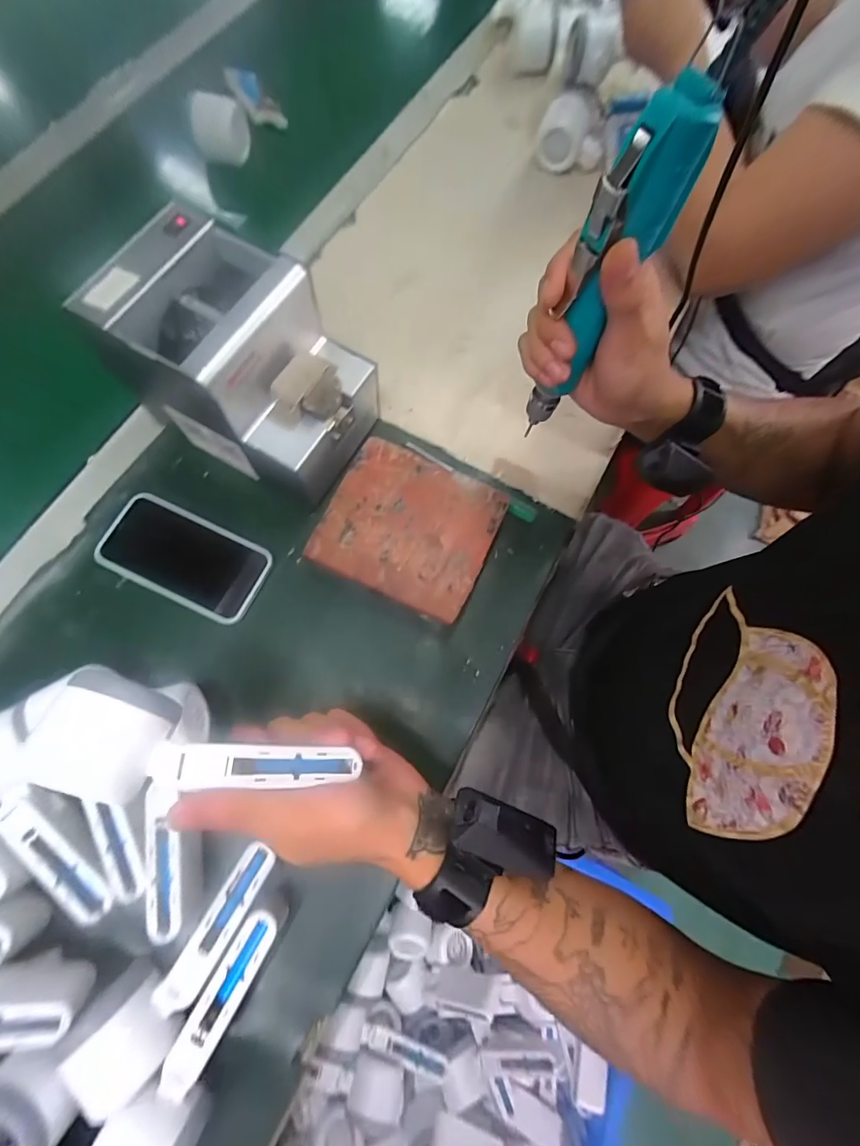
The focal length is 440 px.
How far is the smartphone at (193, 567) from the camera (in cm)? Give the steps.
Edges: (110, 524), (256, 594)
Physical size across the view ≈ 14.8 cm
Apparent size = √((256 - 110)² + (594 - 524)²) = 162 px
Distance = focal length · physical size / apparent size = 440 · 14.8 / 162 = 40.2 cm
